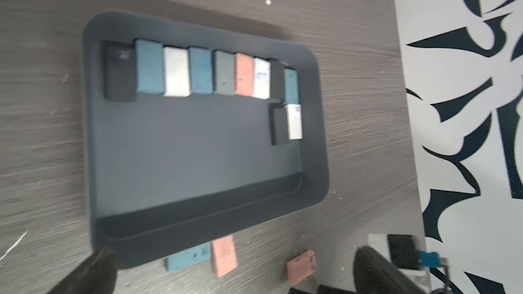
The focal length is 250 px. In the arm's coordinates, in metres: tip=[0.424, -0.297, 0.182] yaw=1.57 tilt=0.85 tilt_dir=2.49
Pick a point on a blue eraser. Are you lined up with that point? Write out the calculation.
Blue eraser: at (150, 49)
Where the gripper would land if lowered vertically: (131, 209)
Gap right in the image ≈ 0.005 m
Gap up in the image ≈ 0.138 m
Image right, in the arm's axes = (cos(yaw), sin(yaw)) = (cos(1.57), sin(1.57)) = (0.001, 1.000)
Image up, in the arm's axes = (-sin(yaw), cos(yaw)) = (-1.000, 0.001)
Move = gap right * image right + gap up * image up = 0.005 * (0.001, 1.000) + 0.138 * (-1.000, 0.001) = (-0.138, 0.005) m
Goal = tip + move = (0.424, -0.297) + (-0.138, 0.005) = (0.286, -0.292) m
Distance to move = sqrt((-0.138)^2 + 0.005^2) = 0.138 m
Lined up (within 0.02 m)? 0.138 >= 0.02, so no
